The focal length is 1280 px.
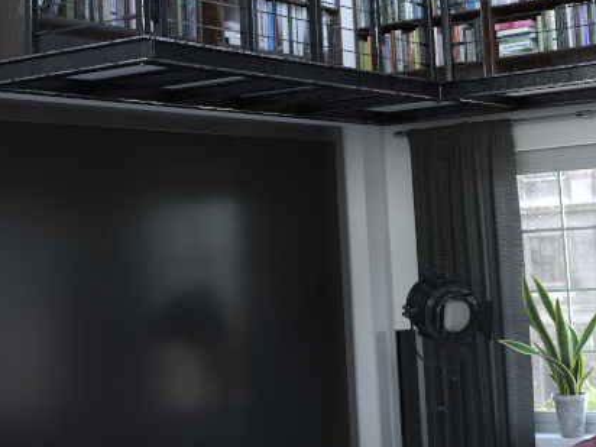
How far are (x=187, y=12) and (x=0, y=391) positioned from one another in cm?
183

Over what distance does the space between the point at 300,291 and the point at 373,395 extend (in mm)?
836

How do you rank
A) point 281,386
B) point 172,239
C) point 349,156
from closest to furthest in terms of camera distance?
point 172,239 < point 281,386 < point 349,156

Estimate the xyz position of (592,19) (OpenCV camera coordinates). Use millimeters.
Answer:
(1580, -1087, 6724)

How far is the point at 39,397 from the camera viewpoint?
566 centimetres

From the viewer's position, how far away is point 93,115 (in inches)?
235

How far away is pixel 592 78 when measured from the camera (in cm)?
604

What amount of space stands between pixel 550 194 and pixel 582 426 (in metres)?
1.29

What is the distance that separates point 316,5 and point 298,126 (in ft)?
5.58

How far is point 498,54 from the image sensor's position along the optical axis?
23.4ft

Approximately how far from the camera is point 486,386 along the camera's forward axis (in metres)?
7.29

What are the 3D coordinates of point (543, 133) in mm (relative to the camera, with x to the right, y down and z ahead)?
(1392, -503, 7202)

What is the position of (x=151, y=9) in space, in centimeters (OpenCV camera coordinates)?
(-55, -79, 476)

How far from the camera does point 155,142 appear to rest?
631 centimetres

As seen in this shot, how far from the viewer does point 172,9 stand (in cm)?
586

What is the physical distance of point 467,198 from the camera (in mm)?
7391

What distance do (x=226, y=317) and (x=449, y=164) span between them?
1.66 meters

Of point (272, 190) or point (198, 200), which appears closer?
point (198, 200)

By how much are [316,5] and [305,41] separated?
1085mm

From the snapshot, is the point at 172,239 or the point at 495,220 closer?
the point at 172,239

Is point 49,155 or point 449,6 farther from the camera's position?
point 449,6

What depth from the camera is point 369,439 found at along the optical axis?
7612 millimetres

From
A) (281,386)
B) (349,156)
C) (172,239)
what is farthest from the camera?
(349,156)
